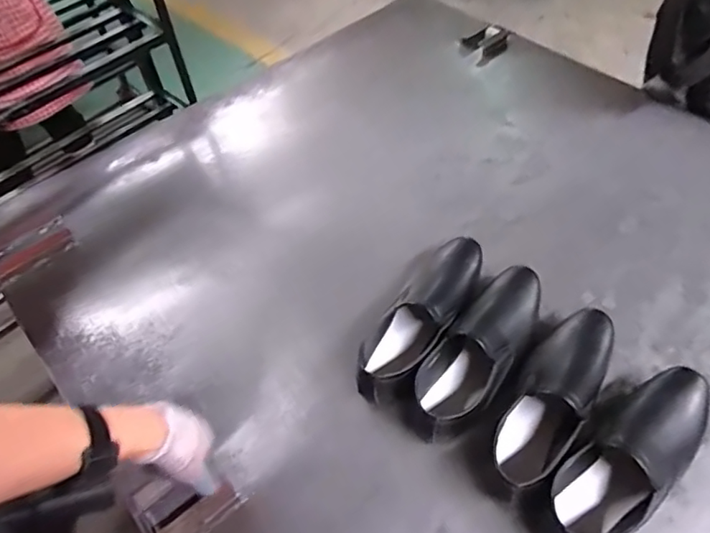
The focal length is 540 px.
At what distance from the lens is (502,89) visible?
119.6cm

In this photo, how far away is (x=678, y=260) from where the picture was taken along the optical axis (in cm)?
82.2

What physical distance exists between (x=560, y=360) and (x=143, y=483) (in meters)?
0.545

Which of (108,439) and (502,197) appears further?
(502,197)

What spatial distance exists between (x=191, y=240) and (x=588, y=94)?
901 millimetres

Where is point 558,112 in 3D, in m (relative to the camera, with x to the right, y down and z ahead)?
(0.444, -0.337, 1.171)

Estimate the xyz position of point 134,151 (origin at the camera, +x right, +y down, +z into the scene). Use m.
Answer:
(-0.444, -0.231, 1.078)

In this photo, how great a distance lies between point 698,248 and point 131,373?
2.886 feet

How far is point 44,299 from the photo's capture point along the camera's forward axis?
89.3cm

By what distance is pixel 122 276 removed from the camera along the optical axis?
0.895 m

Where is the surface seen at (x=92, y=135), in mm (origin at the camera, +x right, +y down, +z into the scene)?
(-759, -378, 1547)

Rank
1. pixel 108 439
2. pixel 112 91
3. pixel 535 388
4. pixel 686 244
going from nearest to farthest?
1. pixel 108 439
2. pixel 535 388
3. pixel 686 244
4. pixel 112 91

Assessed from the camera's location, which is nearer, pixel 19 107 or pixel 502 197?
pixel 502 197

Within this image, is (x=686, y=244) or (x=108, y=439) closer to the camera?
(x=108, y=439)

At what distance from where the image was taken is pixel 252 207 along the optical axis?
0.978m

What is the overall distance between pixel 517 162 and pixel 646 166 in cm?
21.6

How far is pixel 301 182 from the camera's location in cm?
100.3

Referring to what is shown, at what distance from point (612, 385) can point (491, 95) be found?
0.709 meters

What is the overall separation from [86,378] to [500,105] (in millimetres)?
968

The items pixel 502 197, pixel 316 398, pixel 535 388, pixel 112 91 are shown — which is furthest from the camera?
pixel 112 91

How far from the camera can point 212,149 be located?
106.4 cm

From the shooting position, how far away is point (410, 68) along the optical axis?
1.213 metres

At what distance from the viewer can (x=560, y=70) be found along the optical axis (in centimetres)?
121.4
